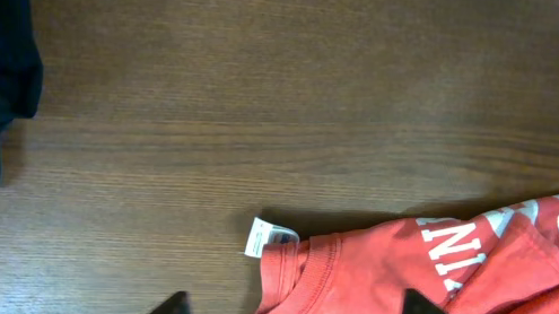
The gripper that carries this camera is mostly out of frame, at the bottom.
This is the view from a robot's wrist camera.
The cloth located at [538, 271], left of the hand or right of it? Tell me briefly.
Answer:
Going by the photo, right.
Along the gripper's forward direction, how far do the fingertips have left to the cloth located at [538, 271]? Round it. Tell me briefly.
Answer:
About 16cm, forward only.
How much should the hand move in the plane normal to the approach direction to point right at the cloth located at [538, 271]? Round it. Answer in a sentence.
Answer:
Go 19cm right and 12cm down.
